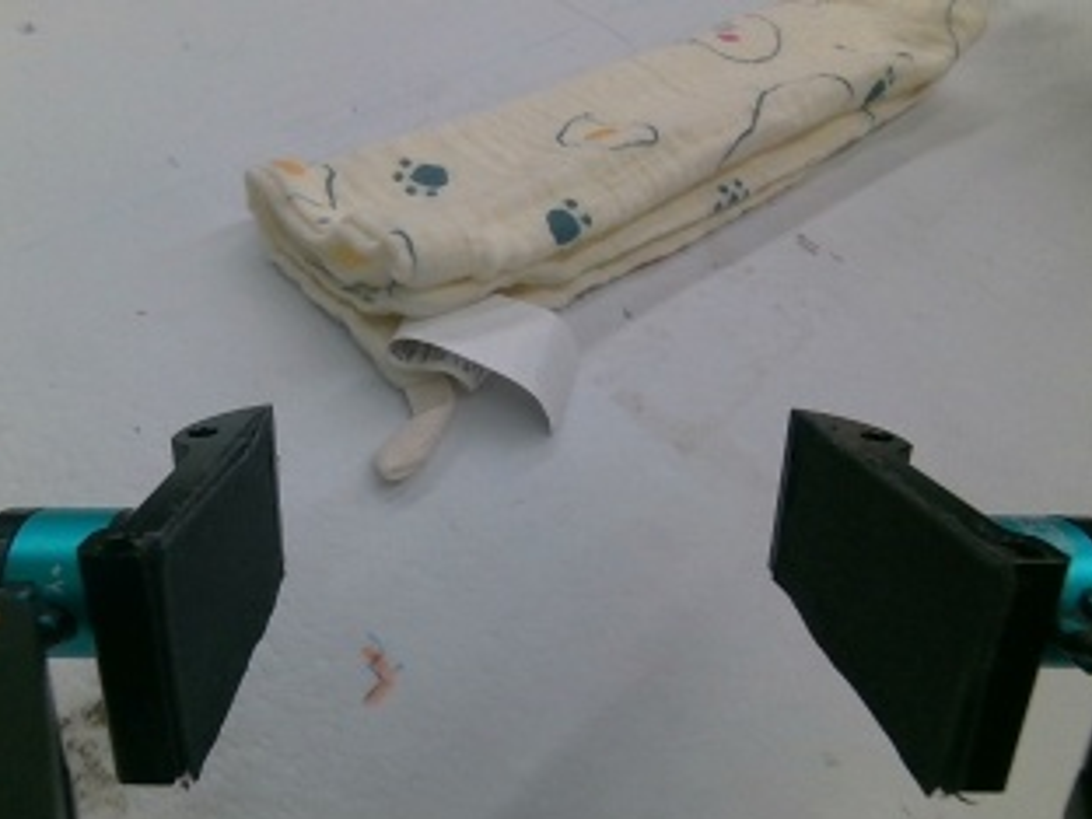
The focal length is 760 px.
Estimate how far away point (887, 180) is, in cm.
27.1
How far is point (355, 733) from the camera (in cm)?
13.8
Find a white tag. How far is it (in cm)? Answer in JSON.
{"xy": [498, 337], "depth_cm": 18.1}
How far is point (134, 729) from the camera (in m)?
0.068
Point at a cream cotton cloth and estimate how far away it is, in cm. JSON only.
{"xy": [530, 201], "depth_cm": 19.7}
